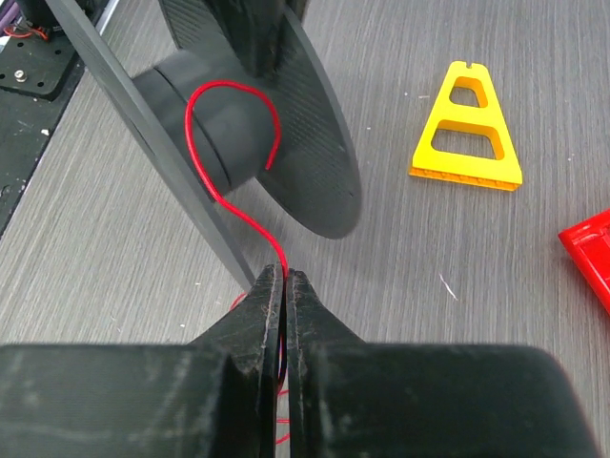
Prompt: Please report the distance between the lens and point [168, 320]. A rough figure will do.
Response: 321 millimeters.

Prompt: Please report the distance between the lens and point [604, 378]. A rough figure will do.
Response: 319 millimeters.

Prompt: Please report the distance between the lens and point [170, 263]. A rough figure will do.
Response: 337 millimeters.

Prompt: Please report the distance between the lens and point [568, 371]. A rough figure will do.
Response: 321 millimeters.

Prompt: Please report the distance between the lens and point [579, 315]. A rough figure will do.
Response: 336 millimeters.

